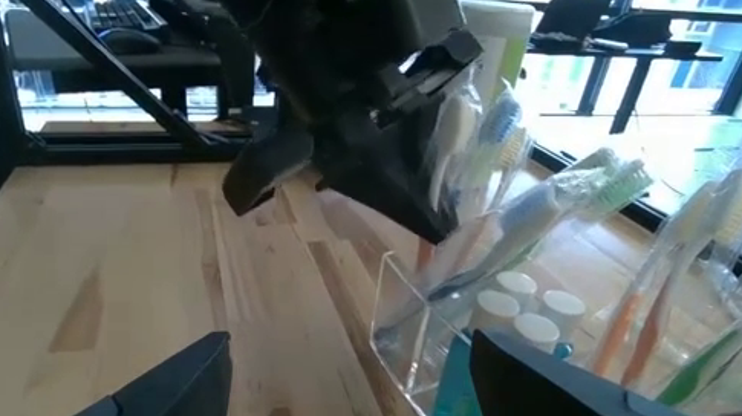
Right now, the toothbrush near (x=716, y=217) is 8 in from the gripper tips.
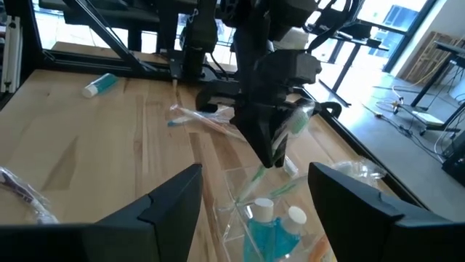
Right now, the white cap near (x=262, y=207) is 7 in from the gripper tips.
